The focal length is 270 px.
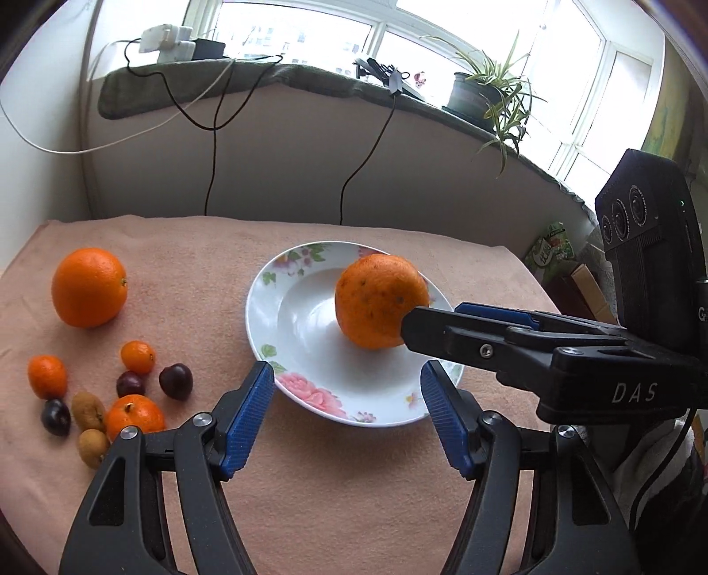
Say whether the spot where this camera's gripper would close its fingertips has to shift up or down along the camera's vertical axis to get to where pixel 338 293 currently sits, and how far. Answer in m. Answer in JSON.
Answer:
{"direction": "up", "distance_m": 0.035}

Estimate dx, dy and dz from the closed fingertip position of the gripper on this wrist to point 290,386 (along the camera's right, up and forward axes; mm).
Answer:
(-35, -21, 23)

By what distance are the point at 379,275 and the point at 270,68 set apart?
353mm

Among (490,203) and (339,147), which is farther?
(490,203)

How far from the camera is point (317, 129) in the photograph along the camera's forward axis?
366 millimetres

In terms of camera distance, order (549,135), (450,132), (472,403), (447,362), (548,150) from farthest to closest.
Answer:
(548,150) > (549,135) > (450,132) > (447,362) > (472,403)

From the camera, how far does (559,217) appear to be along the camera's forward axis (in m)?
0.69

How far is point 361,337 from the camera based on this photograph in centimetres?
19.7

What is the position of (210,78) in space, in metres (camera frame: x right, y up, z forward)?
(-0.198, 0.308, 0.260)

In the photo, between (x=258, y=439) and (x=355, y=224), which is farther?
(x=355, y=224)

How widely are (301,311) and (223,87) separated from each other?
346mm

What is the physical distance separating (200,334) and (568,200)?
100.8 cm

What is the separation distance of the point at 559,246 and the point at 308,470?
3.001ft

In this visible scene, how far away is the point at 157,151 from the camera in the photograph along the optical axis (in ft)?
1.00

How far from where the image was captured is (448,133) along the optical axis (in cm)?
42.3

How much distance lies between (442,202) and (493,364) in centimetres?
52.9

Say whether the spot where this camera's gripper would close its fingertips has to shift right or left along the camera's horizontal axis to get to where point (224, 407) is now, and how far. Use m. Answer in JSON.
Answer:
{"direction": "left", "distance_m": 0.043}

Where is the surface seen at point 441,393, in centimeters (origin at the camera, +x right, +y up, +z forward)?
(3.4, -3.7, 9.1)

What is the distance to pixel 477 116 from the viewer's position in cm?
44.7

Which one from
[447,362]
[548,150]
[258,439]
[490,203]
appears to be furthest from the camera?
[548,150]

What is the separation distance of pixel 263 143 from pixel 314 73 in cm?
13.6

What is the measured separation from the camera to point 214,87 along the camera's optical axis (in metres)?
0.27

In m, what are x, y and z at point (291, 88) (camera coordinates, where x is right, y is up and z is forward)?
(-0.083, 0.301, 0.310)

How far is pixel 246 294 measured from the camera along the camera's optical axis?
22.7 centimetres

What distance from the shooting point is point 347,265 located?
0.862ft

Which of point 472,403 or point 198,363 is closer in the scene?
point 472,403

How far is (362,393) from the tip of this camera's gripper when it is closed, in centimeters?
6.2
